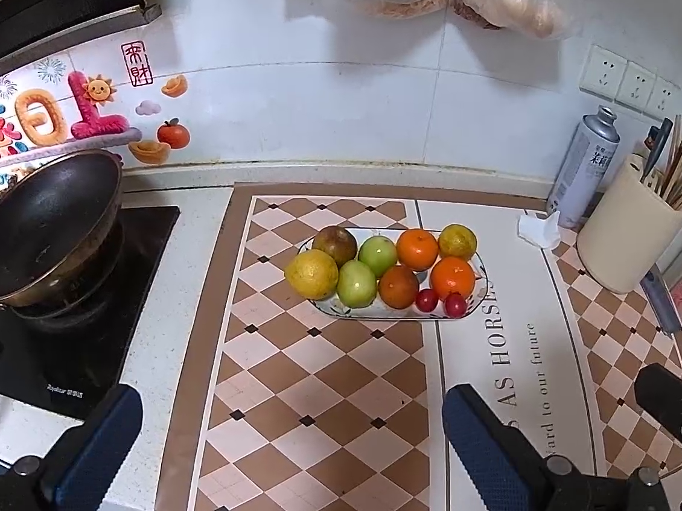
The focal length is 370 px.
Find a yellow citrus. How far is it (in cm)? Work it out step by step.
Location: (312, 274)
Opposite edges: (295, 256), (332, 293)
Apparent size = √((332 - 295)² + (293 - 256)²) = 52 px
Physical size ≈ 6.5 cm
Depth = focal length · physical size / apparent size = 370 · 6.5 / 52 = 46.2 cm
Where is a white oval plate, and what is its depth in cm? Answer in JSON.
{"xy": [481, 293], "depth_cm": 46.9}
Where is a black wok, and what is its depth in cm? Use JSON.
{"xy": [44, 226], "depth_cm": 55.2}
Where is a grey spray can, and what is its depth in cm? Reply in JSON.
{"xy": [582, 169], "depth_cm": 46.8}
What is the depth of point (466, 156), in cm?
58.9
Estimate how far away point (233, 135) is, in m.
0.607
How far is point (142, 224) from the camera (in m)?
0.634
